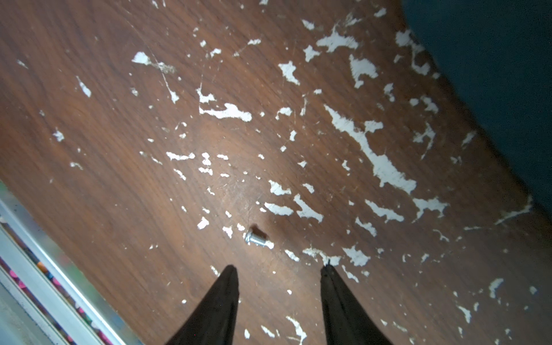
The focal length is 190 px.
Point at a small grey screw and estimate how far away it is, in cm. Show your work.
Position in the image: (251, 237)
Edge pixels: (246, 234), (264, 246)
Size in pixels = √((264 - 246)² + (246 - 234)²) = 22 px
Actual size ≈ 1.4 cm
Distance from the camera = focal length · actual size / size in pixels = 190 · 1.4 / 22 = 12.1 cm
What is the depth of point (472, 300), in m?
0.117
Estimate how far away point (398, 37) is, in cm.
10.4
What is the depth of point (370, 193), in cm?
11.7
